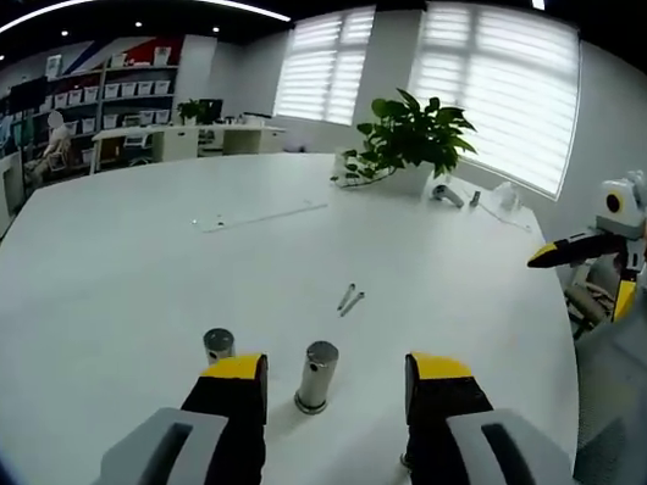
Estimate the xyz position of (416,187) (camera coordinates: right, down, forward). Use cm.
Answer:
(32.1, -19.2, 83.9)

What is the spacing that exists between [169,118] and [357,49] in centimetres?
346.5

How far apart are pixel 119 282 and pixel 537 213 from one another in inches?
102.57

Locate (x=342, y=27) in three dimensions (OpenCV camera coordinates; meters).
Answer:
(0.228, -2.966, 2.640)

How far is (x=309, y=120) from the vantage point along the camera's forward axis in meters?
3.357

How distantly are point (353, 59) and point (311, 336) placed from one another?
3471 mm

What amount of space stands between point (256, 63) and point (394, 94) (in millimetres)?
3120

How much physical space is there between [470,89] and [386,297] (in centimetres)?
253.6

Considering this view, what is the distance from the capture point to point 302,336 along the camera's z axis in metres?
0.234

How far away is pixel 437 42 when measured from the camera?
6.206 feet

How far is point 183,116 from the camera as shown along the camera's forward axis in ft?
8.356

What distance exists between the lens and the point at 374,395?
18.4cm

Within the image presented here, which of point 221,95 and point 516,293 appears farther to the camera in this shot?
point 221,95

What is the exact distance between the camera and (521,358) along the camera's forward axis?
22.4 cm

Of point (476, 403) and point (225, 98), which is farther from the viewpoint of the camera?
point (225, 98)

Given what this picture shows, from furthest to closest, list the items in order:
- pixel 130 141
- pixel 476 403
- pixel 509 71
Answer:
pixel 130 141, pixel 509 71, pixel 476 403

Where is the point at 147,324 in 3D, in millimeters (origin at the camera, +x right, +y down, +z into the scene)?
(-172, 79, 199)

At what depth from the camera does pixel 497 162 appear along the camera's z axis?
6.170 feet

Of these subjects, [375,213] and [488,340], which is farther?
[375,213]

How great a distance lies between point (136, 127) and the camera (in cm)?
240.1

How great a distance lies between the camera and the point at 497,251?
0.533m

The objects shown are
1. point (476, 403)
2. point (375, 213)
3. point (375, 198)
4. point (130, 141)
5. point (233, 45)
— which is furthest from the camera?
point (233, 45)

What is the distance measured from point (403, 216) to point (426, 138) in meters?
0.332
